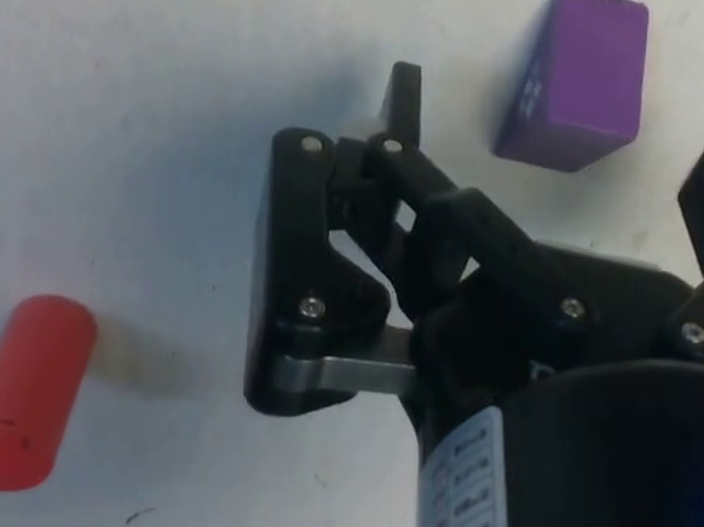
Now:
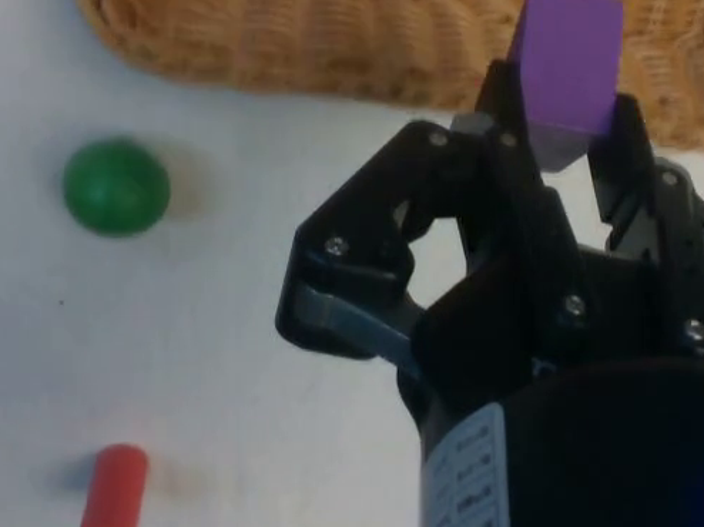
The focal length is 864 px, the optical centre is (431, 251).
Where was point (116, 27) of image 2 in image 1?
out of view
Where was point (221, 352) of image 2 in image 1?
[227, 145]
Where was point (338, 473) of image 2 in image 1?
hidden
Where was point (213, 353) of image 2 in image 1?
[212, 146]
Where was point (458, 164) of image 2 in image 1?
moved
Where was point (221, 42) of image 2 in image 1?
out of view
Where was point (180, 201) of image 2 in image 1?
out of view
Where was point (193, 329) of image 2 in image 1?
[178, 95]
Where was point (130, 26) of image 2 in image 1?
out of view
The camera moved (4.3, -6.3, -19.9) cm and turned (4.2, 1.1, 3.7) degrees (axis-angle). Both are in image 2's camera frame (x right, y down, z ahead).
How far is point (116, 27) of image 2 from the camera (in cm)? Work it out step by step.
Same point in image 1: out of view, so can't triangulate
Depth ≈ 31.0 cm
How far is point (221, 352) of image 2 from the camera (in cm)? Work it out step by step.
Same point in image 1: (227, 145)
Lens distortion: small
Corrected for the turn = (227, 145) rotated by (-4.2, -1.1, -3.7) degrees = (206, 222)
Shift in y = 222 − 352 = -130 px
Pixels from centre = 222 − 251 = -29 px
Depth = (focal length × move down − pixels from centre × move ahead) ÷ shift = (864 × (-6.3) − (-29) × (-19.9)) ÷ (-130) = (-5443.2 − 577.1) ÷ (-130) = -6020.3 ÷ (-130) = 46.3 cm
